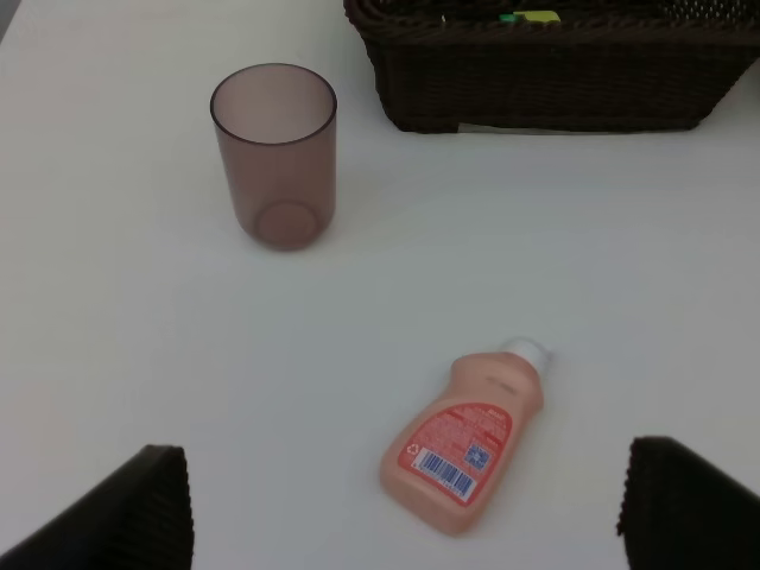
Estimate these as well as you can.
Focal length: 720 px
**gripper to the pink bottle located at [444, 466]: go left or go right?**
Right.

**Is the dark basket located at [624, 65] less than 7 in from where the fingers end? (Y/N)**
N.

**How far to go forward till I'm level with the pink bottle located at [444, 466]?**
About 19.0 cm.

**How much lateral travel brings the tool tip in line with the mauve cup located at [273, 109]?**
Left: 6.9 cm.

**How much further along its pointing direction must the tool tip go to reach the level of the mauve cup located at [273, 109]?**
About 34.4 cm.

